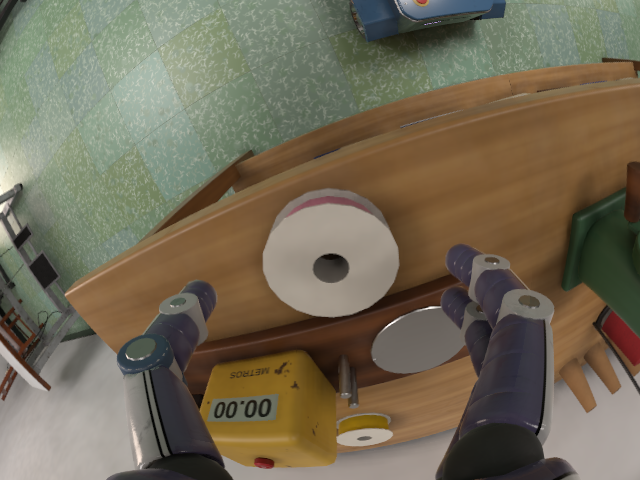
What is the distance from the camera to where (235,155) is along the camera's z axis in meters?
0.982

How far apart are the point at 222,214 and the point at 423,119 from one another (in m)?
0.721

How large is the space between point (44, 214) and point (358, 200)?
2033mm

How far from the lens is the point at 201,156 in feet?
3.217

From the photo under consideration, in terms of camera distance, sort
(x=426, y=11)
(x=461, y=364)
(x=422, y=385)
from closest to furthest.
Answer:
(x=461, y=364)
(x=422, y=385)
(x=426, y=11)

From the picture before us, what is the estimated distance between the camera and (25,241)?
3.585 ft

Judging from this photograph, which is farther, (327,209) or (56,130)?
(56,130)

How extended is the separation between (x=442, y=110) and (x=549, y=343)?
0.820 m

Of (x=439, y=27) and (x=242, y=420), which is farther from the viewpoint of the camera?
(x=439, y=27)

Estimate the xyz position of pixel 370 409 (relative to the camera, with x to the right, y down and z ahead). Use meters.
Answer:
(0.073, 0.246, 0.336)

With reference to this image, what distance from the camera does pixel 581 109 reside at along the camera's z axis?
13.1 centimetres

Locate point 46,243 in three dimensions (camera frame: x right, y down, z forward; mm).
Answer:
(-1919, 25, 1209)

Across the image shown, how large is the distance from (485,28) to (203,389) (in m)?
1.346

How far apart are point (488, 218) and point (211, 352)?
28.3cm

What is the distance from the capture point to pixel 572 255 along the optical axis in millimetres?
189

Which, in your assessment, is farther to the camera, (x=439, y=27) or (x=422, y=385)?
(x=439, y=27)

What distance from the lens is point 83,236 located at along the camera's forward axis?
117.5 cm

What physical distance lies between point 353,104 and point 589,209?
0.862 metres

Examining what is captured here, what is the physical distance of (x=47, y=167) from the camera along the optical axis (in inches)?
37.47

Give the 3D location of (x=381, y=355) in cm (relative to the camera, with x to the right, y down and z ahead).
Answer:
(5.8, 10.8, 23.4)

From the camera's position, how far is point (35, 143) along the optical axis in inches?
34.29

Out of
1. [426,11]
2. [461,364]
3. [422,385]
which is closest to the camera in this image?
[461,364]

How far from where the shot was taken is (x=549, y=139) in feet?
0.488
